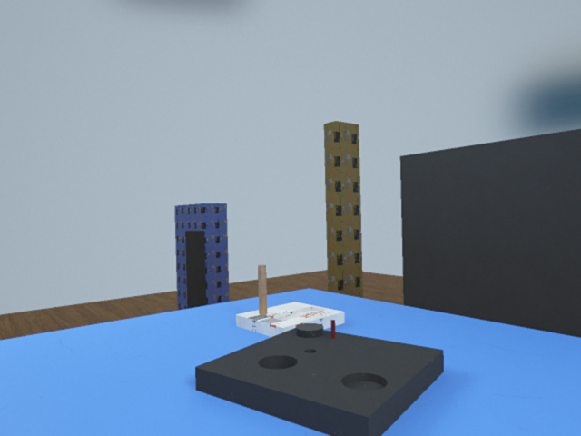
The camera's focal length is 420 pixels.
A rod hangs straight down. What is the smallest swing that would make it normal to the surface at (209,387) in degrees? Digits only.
90
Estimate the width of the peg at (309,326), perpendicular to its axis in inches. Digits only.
1.1
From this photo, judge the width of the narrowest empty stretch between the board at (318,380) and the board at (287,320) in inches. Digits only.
0.8
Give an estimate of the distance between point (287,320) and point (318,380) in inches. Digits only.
8.0
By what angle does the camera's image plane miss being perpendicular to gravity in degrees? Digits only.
90
